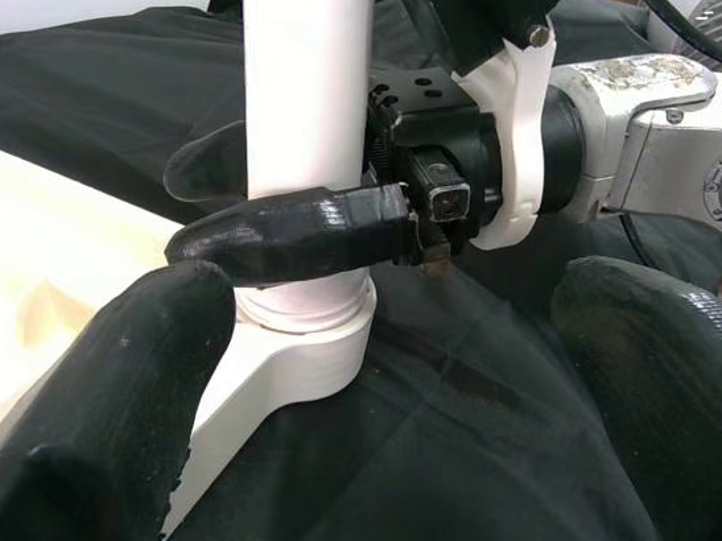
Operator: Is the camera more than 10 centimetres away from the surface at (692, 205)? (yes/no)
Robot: yes
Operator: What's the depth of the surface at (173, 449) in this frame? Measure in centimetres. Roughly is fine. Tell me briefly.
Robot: From the viewpoint of this photo, the surface at (173, 449) is 7 centimetres away.
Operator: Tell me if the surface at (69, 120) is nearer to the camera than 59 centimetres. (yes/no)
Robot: yes
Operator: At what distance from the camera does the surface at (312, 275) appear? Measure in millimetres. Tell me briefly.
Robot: The surface at (312, 275) has a depth from the camera of 159 millimetres.
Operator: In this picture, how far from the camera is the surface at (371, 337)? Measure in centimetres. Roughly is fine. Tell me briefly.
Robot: Measured from the camera, the surface at (371, 337) is 25 centimetres away.
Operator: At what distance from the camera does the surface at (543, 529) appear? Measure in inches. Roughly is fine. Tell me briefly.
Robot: The camera is separated from the surface at (543, 529) by 7 inches.
